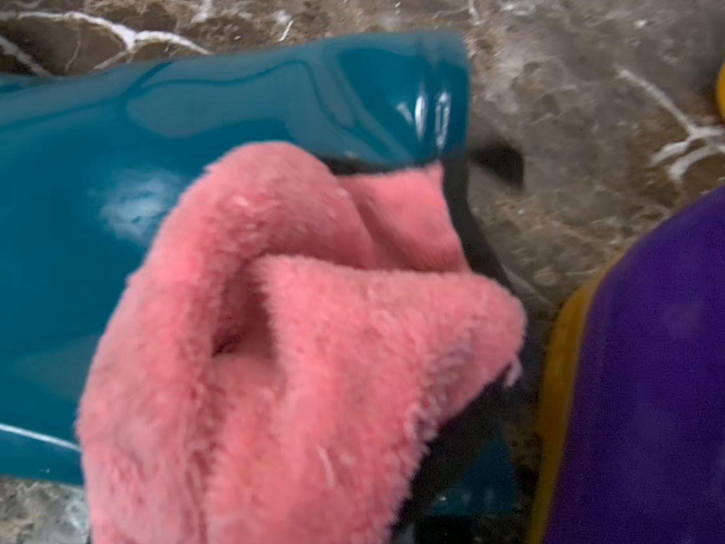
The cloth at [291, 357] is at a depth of 0.064 m.
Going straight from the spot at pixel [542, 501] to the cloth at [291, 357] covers 0.119 m.
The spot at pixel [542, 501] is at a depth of 0.143 m.
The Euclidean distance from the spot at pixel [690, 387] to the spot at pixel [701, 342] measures 0.010 m.
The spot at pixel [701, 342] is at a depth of 0.111 m.
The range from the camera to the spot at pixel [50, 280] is 0.097 m.
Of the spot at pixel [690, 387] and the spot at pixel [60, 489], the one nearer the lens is the spot at pixel [690, 387].
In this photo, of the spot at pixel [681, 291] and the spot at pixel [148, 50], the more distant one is the spot at pixel [148, 50].
